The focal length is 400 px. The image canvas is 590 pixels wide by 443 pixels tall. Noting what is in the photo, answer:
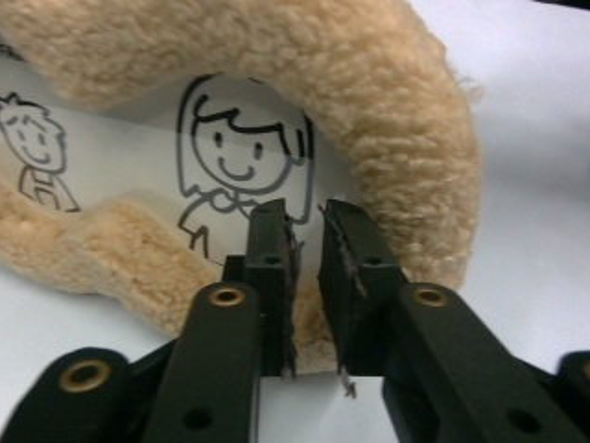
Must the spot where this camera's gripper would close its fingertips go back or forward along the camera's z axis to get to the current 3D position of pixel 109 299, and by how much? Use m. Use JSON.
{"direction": "forward", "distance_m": 0.049}

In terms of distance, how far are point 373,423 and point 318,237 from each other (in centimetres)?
6.9

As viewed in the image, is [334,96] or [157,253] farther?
[157,253]

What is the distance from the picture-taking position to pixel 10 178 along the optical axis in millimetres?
153

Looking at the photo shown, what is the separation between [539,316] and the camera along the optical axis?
0.550ft

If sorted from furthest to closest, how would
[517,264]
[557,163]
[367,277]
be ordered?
[557,163] > [517,264] > [367,277]

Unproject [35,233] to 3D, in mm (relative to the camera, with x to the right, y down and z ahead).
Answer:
(-105, 5, 153)

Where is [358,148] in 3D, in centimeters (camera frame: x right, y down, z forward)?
(1.4, -1.6, 8.9)

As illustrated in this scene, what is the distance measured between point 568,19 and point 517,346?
36.1 cm

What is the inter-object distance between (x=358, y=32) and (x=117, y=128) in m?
0.078

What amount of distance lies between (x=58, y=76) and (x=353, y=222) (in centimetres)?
9.1

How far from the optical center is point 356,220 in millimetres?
94

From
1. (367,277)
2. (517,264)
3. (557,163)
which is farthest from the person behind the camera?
(557,163)

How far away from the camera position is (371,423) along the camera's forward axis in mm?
135

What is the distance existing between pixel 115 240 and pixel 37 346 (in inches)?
2.13

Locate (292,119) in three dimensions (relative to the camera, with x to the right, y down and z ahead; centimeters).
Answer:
(-0.1, -2.5, 9.7)

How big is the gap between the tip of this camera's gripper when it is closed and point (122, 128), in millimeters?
65

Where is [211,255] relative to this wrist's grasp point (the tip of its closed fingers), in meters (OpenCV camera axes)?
(-0.031, 0.005, 0.024)

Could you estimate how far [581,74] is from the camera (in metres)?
0.309

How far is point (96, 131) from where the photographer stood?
0.401ft

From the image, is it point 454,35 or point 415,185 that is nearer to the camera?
point 415,185

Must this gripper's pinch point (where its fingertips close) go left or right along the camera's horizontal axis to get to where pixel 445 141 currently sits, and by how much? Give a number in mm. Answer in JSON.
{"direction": "right", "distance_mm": 30}

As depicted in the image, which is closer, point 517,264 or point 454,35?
point 517,264

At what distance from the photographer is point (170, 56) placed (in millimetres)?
87

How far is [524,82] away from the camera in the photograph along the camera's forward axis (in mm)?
298

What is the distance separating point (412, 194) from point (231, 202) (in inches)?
2.09

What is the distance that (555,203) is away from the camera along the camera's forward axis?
21.4 cm
